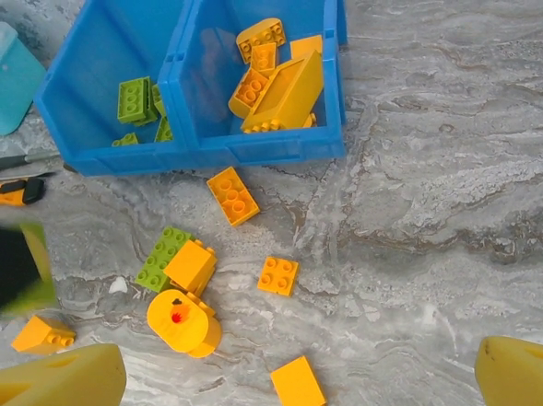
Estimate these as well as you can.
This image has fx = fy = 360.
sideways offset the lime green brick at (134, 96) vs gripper left: 0.201 m
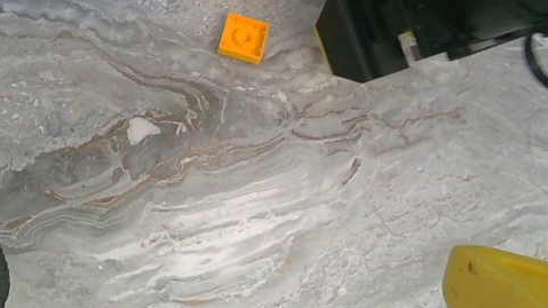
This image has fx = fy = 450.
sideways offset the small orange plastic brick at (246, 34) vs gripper right: 0.019 m
